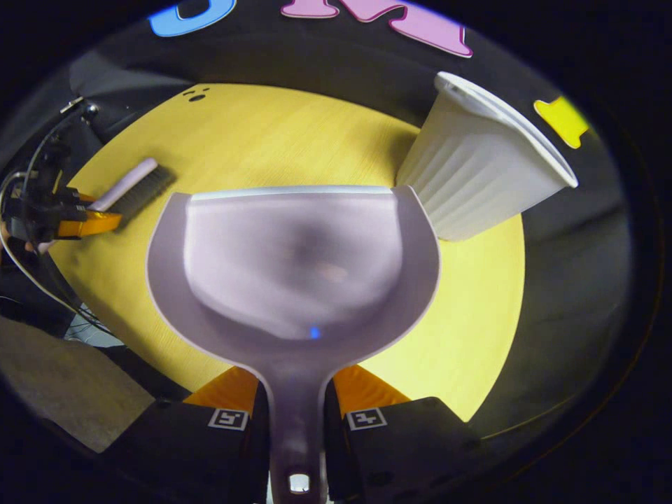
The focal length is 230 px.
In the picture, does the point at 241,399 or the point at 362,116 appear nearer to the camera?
the point at 241,399

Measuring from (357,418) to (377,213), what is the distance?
0.489 feet

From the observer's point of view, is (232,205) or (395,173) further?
(395,173)

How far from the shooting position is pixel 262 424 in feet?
0.194

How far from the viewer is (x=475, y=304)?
23.7 centimetres

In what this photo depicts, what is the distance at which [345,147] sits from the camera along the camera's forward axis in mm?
288

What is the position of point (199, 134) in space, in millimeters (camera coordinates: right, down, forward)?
(-218, -231, 277)

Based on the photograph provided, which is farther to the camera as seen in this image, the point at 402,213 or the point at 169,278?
the point at 402,213

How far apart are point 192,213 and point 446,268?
275 mm

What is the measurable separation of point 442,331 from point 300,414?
0.644ft

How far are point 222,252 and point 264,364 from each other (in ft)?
0.307

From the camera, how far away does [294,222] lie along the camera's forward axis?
0.158 meters

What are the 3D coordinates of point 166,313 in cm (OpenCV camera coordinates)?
(-9.9, 4.2, 10.0)

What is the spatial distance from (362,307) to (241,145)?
29.3cm

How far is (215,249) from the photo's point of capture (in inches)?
5.77

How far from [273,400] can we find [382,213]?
0.156 meters

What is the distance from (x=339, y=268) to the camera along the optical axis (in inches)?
6.14

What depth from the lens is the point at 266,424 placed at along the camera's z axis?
0.060m

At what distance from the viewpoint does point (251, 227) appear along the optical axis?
0.503 ft

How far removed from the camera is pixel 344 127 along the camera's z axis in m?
0.309

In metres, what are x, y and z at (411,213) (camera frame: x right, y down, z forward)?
(0.059, -0.033, 0.164)

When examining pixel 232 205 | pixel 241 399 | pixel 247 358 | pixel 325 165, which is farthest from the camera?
pixel 325 165

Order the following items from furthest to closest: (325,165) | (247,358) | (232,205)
(325,165)
(232,205)
(247,358)
